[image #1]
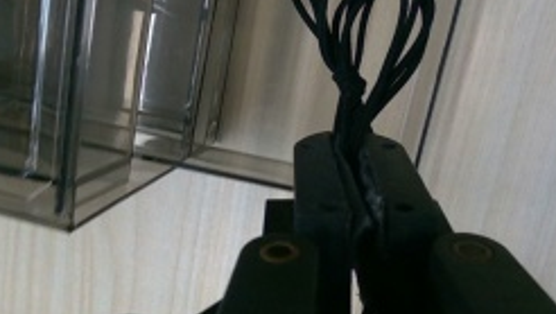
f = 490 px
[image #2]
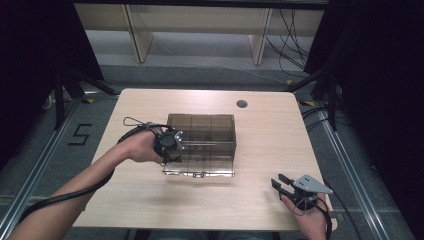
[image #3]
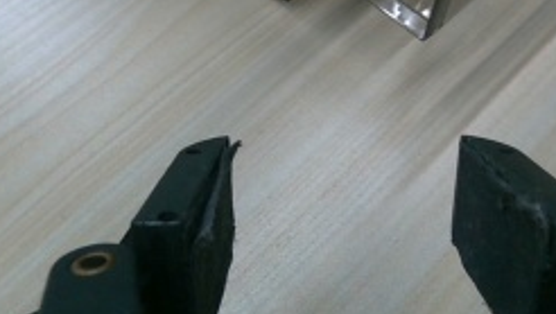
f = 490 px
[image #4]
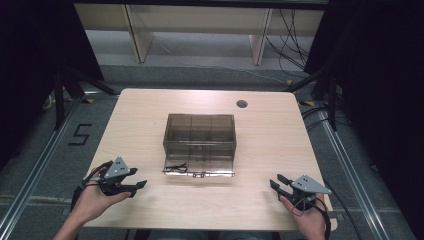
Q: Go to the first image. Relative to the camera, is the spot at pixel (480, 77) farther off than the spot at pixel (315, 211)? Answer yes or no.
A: Yes
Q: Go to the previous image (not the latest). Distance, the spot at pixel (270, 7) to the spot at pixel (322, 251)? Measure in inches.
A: approx 4.3 inches
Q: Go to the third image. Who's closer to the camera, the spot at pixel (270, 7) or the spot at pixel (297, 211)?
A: I'd say the spot at pixel (297, 211).
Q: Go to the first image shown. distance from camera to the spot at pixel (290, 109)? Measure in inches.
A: Approximately 7.9 inches.
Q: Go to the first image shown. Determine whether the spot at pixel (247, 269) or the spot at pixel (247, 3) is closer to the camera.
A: The nearer one is the spot at pixel (247, 269).
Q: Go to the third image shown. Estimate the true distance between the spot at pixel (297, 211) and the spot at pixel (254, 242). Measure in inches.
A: ~0.7 inches
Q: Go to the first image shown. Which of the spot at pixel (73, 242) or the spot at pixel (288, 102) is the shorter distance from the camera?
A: The spot at pixel (288, 102) is closer.
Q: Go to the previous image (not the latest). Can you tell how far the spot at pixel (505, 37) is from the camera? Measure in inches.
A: 7.4 inches or so.
